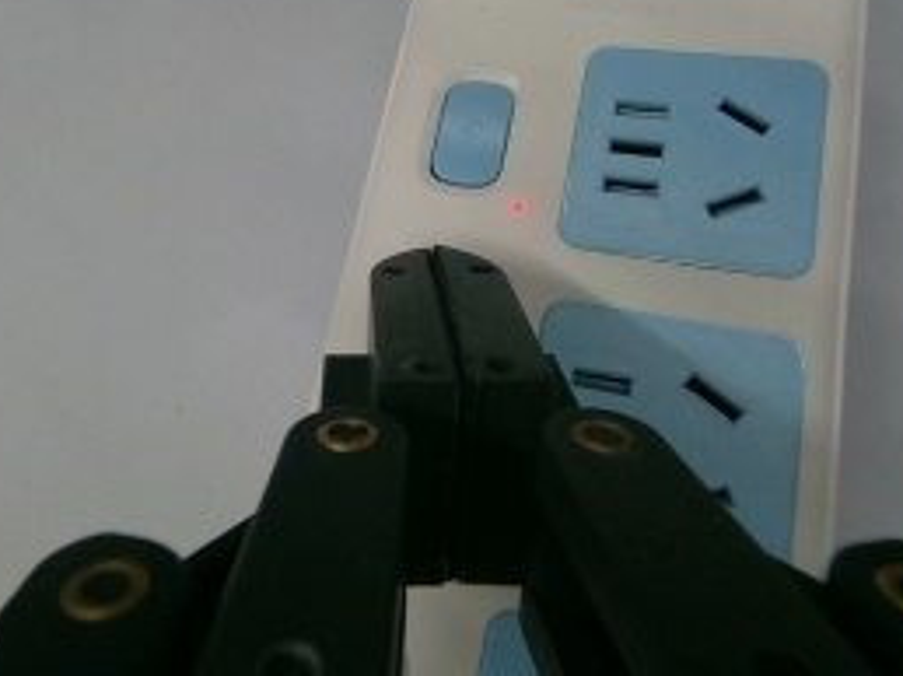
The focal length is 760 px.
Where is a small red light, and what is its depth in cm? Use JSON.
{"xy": [519, 204], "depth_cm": 11.4}
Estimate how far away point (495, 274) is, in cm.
10.9
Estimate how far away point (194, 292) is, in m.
0.15
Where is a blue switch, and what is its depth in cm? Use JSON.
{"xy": [474, 134], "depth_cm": 12.0}
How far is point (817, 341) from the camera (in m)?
0.10
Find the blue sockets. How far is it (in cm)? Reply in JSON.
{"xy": [691, 159], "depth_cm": 11.0}
